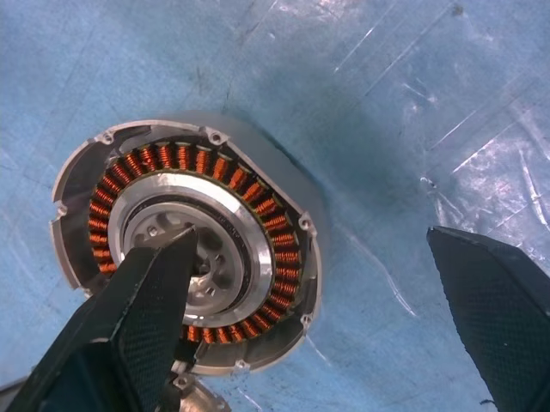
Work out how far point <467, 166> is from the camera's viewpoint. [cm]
roughly 11.3 centimetres
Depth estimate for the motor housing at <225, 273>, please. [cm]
roughly 11.2 centimetres
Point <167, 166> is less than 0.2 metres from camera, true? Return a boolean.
true
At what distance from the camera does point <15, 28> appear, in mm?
roughly 126 millimetres
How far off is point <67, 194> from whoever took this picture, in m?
roughly 0.113 metres
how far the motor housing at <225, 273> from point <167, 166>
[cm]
roughly 3.9 centimetres
